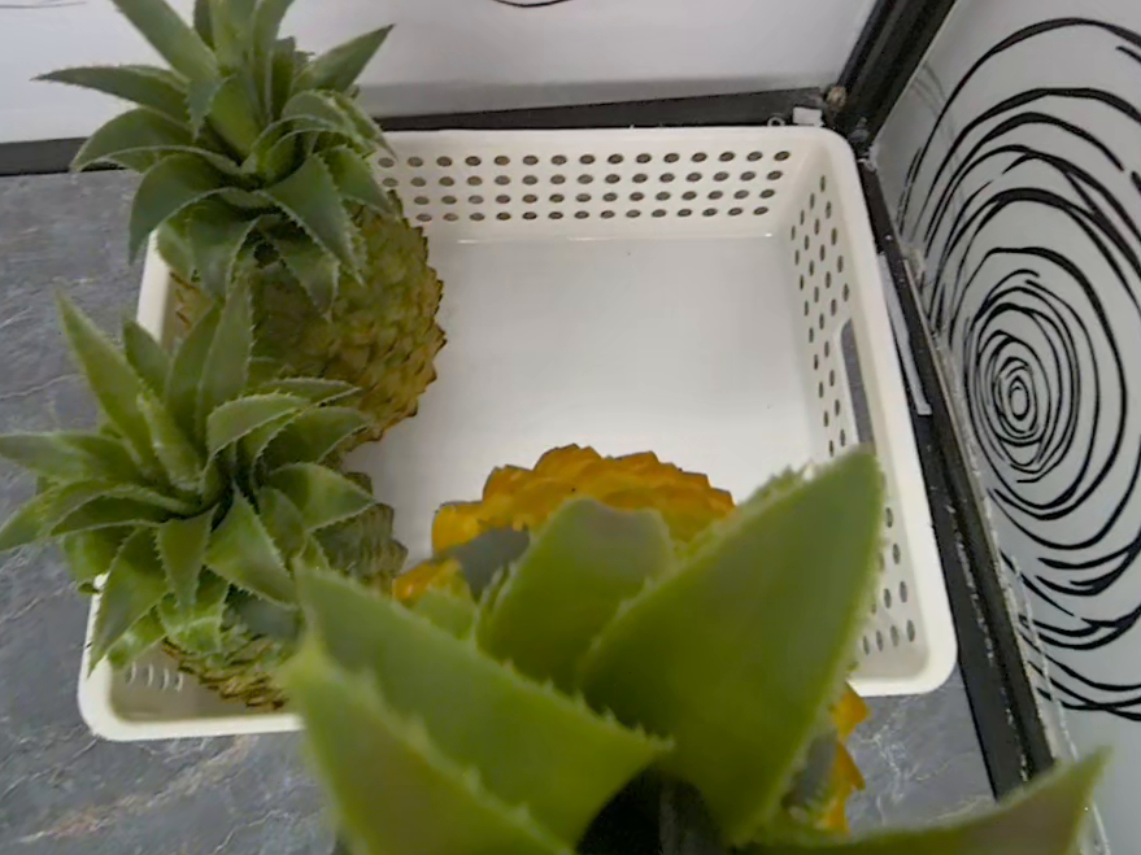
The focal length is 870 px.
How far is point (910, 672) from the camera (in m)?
0.345
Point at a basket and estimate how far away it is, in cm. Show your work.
Location: (606, 168)
Edges: (417, 416), (909, 409)
Apparent size = sqrt((909 - 417)^2 + (416 - 409)^2) = 492 px
Real size: about 24.1 cm
Depth = focal length * real size / apparent size = 870 * 24.1 / 492 = 42.6 cm
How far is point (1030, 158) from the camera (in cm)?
43.7
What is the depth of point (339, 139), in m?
0.291
